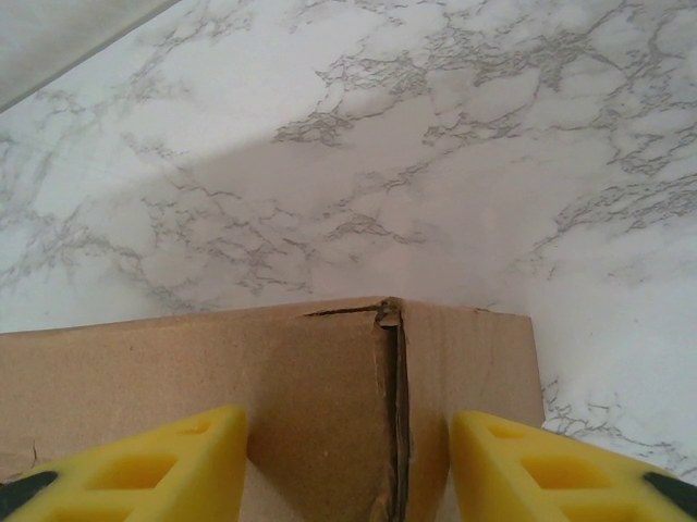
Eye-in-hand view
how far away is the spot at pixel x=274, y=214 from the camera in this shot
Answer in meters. In this image, the depth of the spot at pixel x=274, y=214 is roughly 0.303 m.
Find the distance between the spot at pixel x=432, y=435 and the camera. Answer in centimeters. The spot at pixel x=432, y=435 has a depth from the camera of 9.1 cm.
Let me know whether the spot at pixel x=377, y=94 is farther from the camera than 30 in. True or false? false
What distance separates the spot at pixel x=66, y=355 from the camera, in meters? The distance from the camera to the spot at pixel x=66, y=355 is 0.122 m.
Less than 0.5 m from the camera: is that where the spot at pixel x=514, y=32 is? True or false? true
